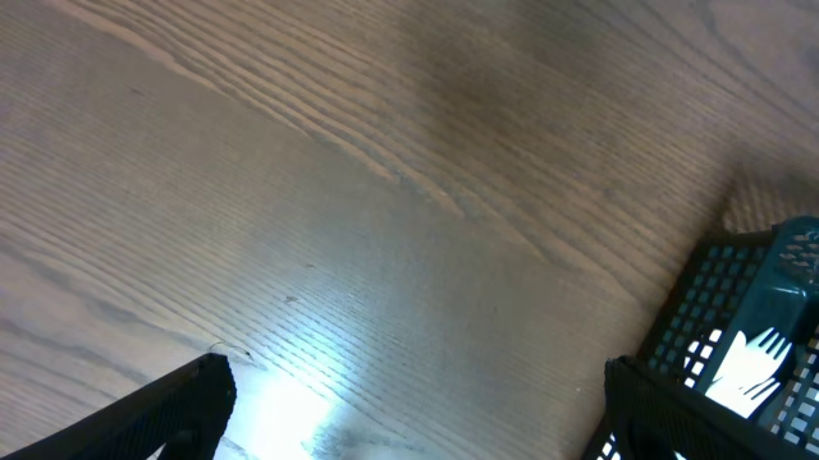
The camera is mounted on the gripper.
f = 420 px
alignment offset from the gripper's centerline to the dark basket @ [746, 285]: right: 21.4 cm, down: 7.5 cm
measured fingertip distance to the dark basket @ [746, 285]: 27.3 cm
